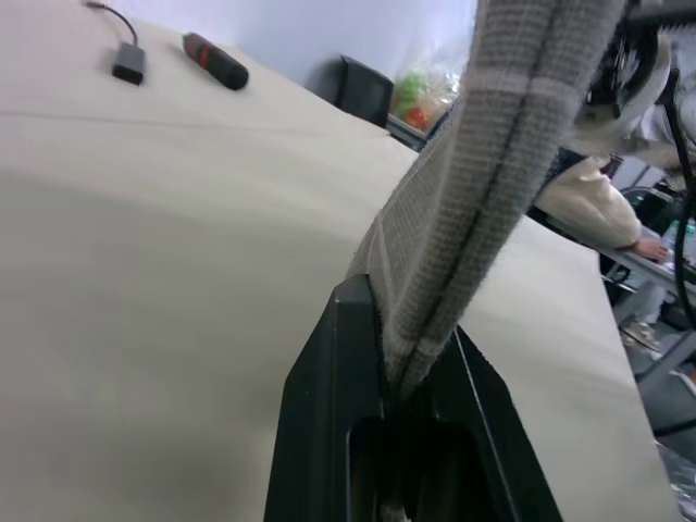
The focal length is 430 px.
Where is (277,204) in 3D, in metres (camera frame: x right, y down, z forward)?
(-0.049, -0.041, 0.301)

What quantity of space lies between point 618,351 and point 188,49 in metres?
0.607

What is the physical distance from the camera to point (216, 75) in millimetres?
516

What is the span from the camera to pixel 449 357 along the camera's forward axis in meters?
0.065

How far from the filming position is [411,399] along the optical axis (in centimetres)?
6.3

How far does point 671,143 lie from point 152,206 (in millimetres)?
313

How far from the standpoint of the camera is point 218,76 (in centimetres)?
51.5

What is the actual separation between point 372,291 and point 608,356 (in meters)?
0.357

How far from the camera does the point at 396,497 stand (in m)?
0.065

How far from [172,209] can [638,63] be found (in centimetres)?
25.3

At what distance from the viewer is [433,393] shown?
5.9 centimetres

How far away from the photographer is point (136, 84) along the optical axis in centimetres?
38.7

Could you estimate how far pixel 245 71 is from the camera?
20.06 inches

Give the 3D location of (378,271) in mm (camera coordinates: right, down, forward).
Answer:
(6, 2, 78)

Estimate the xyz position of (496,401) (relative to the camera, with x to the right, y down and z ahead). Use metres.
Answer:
(0.021, 0.020, 0.061)

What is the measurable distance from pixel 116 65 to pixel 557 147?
0.432 m

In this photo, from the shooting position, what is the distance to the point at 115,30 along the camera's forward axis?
1.855 ft
